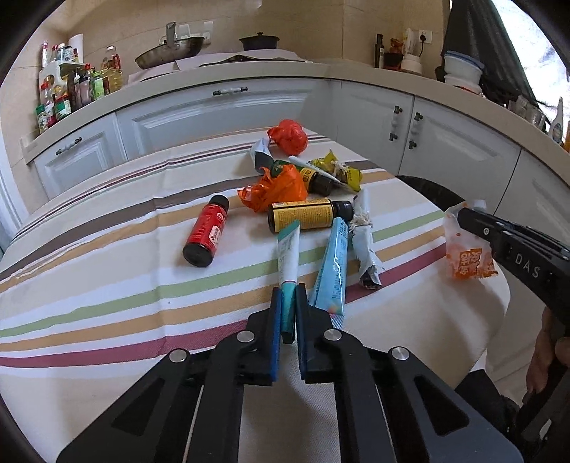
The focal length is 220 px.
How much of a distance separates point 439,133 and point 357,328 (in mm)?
608

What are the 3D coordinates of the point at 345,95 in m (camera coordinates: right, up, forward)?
(0.222, 0.555, 0.692)

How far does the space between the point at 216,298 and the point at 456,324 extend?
0.17 m

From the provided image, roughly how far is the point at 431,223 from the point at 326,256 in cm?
13.9

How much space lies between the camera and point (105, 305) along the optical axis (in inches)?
4.69

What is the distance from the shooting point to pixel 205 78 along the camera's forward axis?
0.52 m

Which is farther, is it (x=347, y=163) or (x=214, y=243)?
(x=347, y=163)

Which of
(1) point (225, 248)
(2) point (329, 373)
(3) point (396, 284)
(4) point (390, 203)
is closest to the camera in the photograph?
(2) point (329, 373)

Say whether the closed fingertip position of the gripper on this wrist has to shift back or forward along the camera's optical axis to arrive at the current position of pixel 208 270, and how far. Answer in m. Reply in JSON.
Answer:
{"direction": "forward", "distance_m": 0.021}

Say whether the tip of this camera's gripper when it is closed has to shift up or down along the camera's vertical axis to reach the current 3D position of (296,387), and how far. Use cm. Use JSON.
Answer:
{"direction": "down", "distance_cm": 4.2}

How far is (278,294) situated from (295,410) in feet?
0.21

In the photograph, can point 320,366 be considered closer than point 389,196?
Yes

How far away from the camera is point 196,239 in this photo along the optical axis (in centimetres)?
14.5

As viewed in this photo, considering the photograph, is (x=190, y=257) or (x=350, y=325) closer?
(x=350, y=325)

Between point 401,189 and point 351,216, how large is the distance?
0.395ft

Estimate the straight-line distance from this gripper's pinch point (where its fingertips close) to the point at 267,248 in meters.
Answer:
0.05

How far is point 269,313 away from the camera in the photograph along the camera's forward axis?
9.5 cm

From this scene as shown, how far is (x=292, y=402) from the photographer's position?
0.09 m

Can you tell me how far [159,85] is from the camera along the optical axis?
1.507 feet

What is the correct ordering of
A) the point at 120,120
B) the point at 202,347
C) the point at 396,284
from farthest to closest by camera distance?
the point at 120,120 > the point at 396,284 > the point at 202,347

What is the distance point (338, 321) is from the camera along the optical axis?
0.12 m

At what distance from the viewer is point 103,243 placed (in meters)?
0.17

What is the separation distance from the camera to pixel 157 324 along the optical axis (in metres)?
0.12

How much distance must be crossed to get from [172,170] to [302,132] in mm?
204

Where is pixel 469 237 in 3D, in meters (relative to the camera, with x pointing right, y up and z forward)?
(0.152, 0.002, 0.137)

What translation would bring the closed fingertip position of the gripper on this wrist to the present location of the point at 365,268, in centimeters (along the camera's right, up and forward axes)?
(5.2, 1.6, 0.8)

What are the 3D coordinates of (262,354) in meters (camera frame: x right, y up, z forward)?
(-0.009, -0.042, 0.072)
